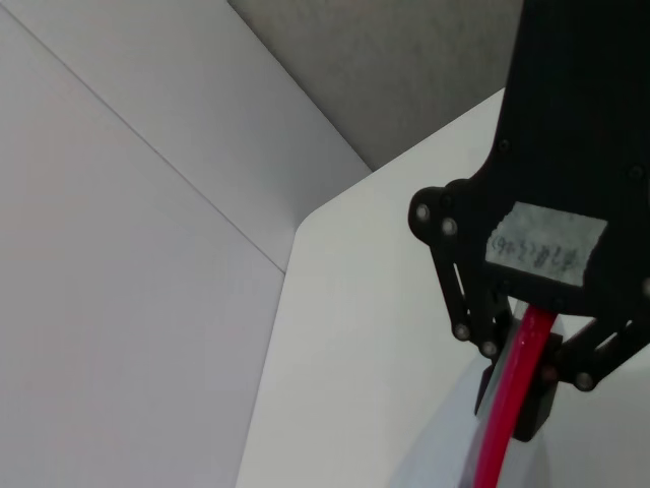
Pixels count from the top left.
Range to the surface at [141, 312]?
Answer:
About 44.2 cm
i need the depth for the surface at [153, 67]
Answer:
About 55.3 cm
Distance of the surface at [385, 26] from the lens?
Answer:
About 73.9 cm
Compute the norm of the vector from the surface at [206, 121] to the surface at [235, 41].
Answer:
About 15.1 cm
depth from camera for the surface at [235, 41]
Answer:
About 69.5 cm
